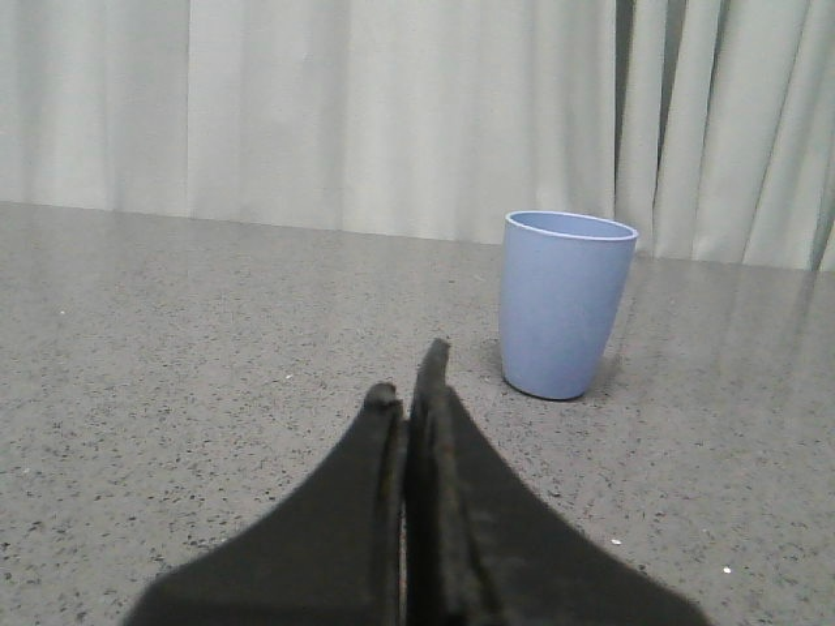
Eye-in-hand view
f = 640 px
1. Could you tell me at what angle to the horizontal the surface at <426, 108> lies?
87°
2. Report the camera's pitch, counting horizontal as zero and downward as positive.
19°
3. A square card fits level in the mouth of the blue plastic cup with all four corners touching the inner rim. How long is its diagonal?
7 cm
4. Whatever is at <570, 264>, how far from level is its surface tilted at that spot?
84°
